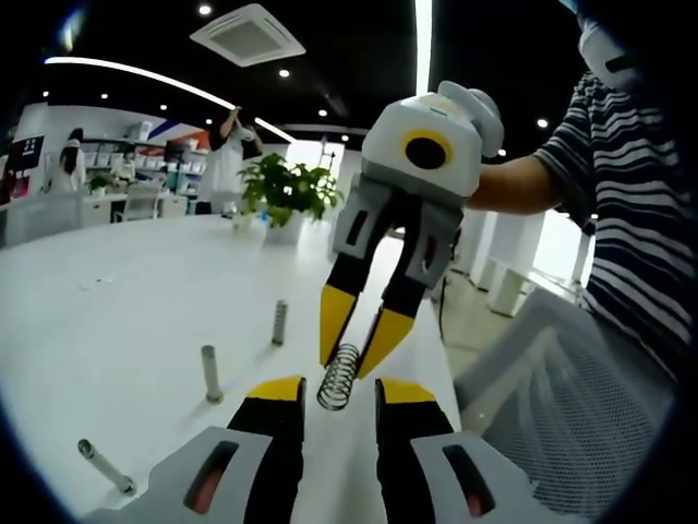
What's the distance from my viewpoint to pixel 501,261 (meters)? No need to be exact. 3.9
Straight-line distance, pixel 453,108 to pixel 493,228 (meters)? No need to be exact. 5.0
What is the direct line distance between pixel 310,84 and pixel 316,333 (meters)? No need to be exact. 4.1
